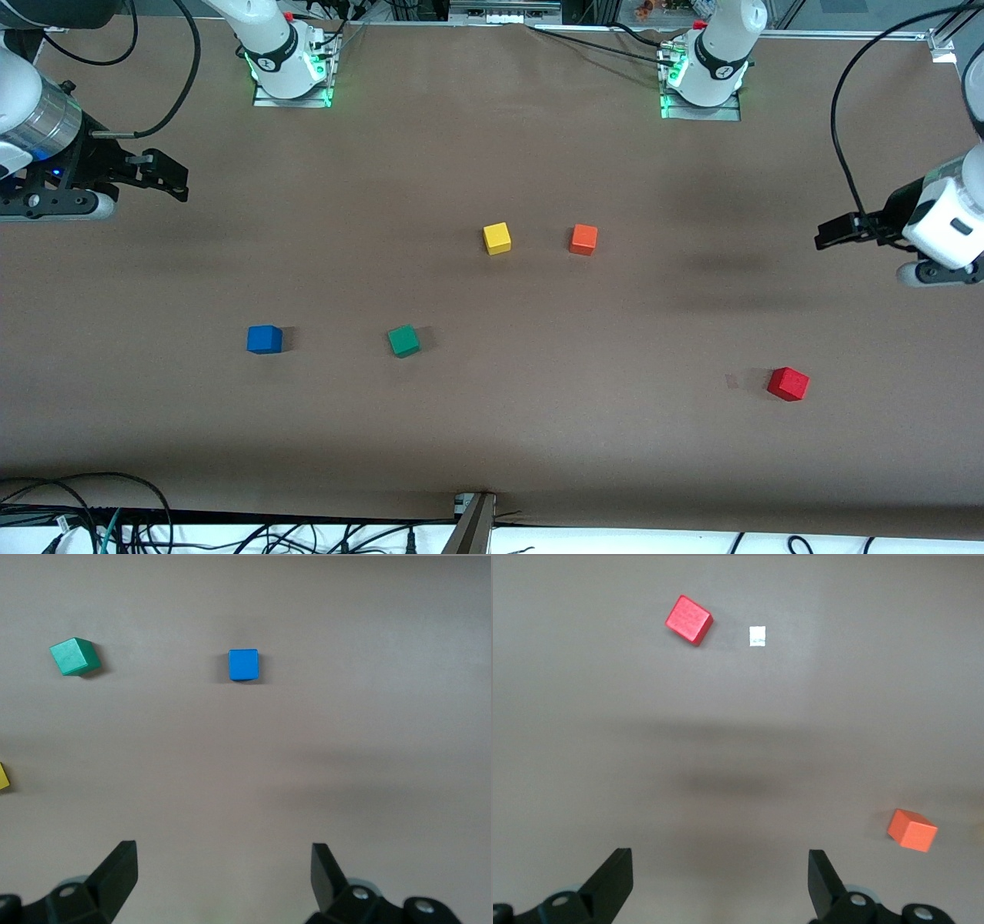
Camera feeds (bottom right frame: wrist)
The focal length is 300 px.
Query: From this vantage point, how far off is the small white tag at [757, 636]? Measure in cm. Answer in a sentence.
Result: In camera coordinates, the small white tag at [757, 636] has a depth of 47.2 cm.
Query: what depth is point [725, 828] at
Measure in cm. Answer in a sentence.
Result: Point [725, 828] appears at a camera distance of 54.6 cm.
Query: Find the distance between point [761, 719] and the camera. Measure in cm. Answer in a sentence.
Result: From where the picture was taken, point [761, 719] is about 50.2 cm away.
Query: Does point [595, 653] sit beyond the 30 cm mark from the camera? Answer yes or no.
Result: yes
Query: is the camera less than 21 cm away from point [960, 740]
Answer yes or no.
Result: no
